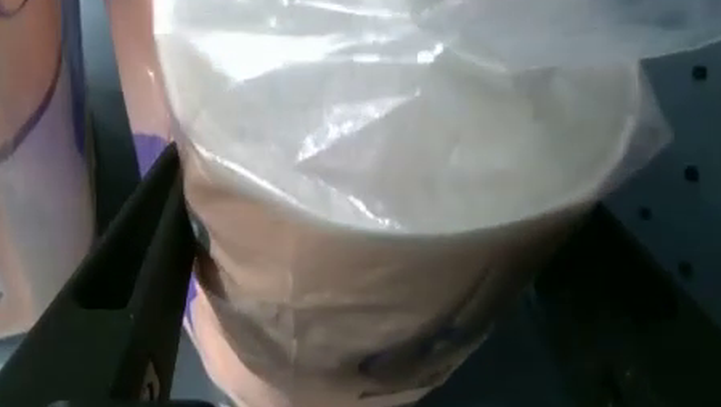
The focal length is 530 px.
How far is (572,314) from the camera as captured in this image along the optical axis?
99 millimetres

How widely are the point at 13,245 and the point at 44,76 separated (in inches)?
2.27

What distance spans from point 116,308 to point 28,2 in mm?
80

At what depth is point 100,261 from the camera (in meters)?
0.086

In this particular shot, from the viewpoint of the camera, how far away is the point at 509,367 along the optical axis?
24.1 cm

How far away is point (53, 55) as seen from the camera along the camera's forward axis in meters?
0.136

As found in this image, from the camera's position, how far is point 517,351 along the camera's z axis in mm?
246

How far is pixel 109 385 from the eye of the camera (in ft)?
0.223

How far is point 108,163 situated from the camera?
259 mm

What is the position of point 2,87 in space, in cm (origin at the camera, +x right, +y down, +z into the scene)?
(-8.7, -2.8, 11.9)

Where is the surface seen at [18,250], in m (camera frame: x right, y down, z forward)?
(-0.109, 0.015, 0.159)

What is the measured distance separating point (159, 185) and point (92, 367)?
40 mm

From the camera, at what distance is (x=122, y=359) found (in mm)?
72

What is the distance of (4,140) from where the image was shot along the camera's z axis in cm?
12.8

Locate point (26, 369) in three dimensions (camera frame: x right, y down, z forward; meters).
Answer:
(-0.045, 0.022, 0.069)

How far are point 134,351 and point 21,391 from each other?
1.5 cm
